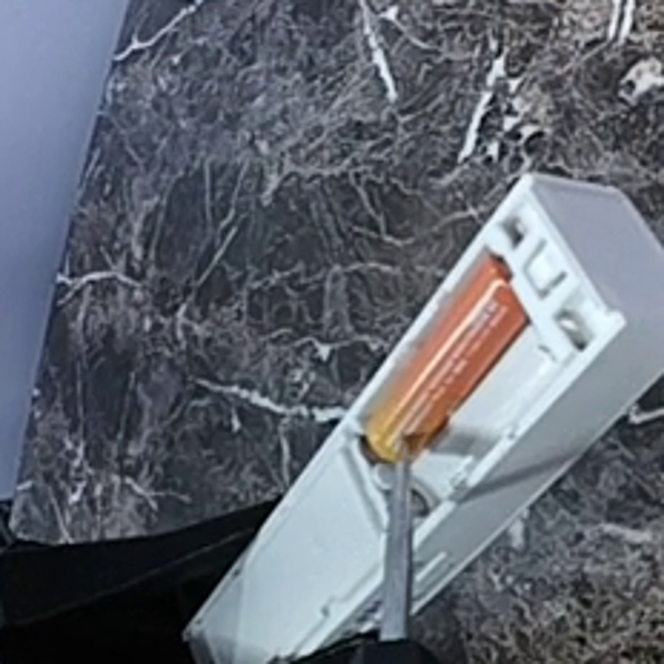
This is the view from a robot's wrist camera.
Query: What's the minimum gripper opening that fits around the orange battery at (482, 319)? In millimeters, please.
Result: 12 mm
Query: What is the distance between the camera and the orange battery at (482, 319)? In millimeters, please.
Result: 145 mm
